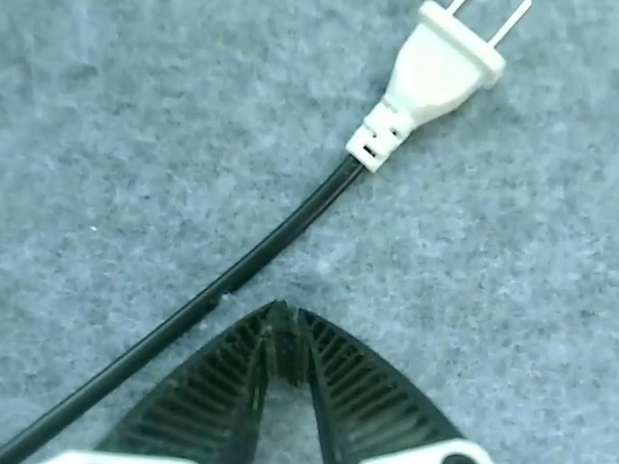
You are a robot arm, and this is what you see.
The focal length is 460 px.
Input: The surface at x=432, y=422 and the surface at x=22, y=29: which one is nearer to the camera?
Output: surface at x=432, y=422
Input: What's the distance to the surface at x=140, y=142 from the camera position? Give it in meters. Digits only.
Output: 0.135
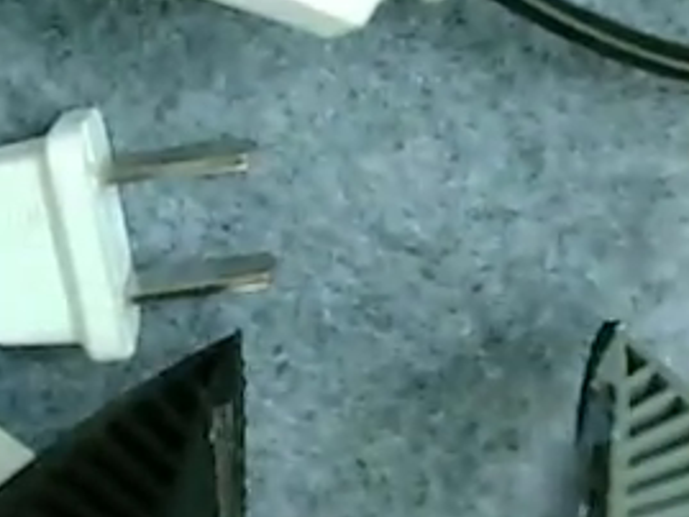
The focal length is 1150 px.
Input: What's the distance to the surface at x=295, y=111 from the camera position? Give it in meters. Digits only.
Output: 0.131
